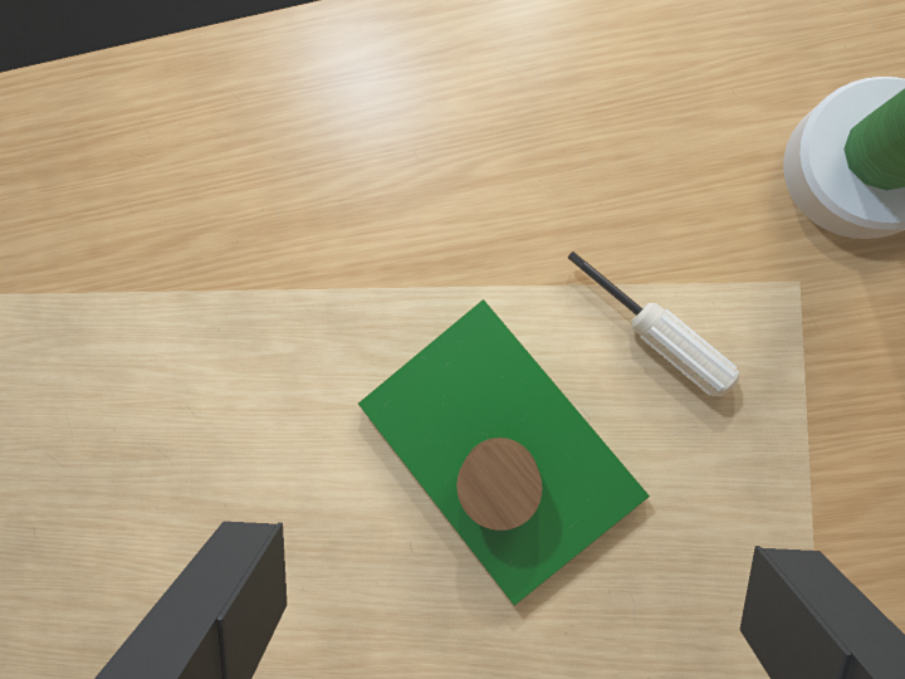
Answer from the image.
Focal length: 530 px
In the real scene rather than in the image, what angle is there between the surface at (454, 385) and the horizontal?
0°
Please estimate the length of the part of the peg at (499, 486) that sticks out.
1.2 inches
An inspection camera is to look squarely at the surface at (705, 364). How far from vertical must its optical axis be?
7°
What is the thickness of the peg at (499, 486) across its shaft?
1.8 inches
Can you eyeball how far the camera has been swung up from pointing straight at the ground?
8°
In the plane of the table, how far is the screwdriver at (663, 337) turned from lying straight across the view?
42°
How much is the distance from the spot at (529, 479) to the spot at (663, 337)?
4.4 inches
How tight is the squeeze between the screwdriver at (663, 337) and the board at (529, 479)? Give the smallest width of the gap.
2.2 inches
